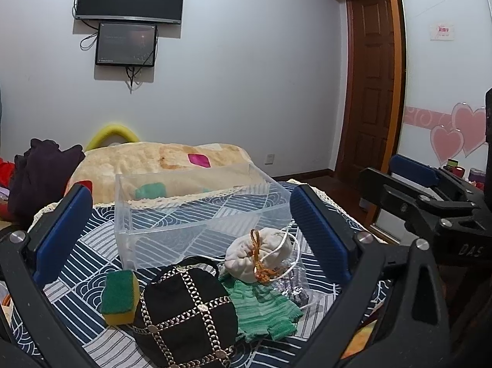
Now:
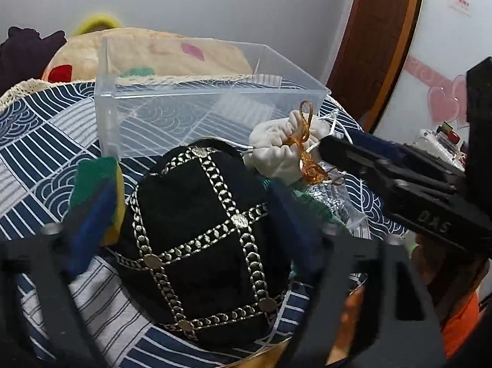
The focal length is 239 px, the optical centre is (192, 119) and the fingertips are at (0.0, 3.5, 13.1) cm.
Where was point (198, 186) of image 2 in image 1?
[179, 289]
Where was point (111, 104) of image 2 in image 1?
[128, 236]
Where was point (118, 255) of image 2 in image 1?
[134, 327]
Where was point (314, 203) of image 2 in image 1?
[271, 292]
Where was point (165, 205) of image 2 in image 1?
[159, 299]
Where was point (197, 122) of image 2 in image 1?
[194, 238]
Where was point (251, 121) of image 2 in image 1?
[239, 230]
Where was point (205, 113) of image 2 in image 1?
[201, 230]
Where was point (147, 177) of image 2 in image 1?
[150, 285]
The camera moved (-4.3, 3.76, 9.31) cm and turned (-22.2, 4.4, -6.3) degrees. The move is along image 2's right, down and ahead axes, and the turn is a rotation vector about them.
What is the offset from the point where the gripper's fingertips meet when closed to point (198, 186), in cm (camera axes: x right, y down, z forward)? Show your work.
In image 1: (179, 289)
Lens distortion: too large to triangulate
Estimated depth ≈ 12.4 cm
Right of the camera ≈ 0.4 cm
Down from the camera ≈ 3.6 cm
Offset = (right, down, depth) - fingertips = (0.4, 3.6, 12.4) - (0.0, 3.5, 13.1) = (0.4, 0.1, -0.7) cm
Is that point where the fingertips would close? yes
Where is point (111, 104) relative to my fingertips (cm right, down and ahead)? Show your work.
In image 1: (128, 236)
Lens distortion: too large to triangulate
Estimated depth ≈ 17.7 cm
Right of the camera ≈ -6.2 cm
Down from the camera ≈ -1.1 cm
Offset = (right, down, depth) - fingertips = (-6.2, -1.1, 17.7) - (0.0, 3.5, 13.1) = (-6.2, -4.6, 4.6) cm
Is that point where the fingertips would close? no
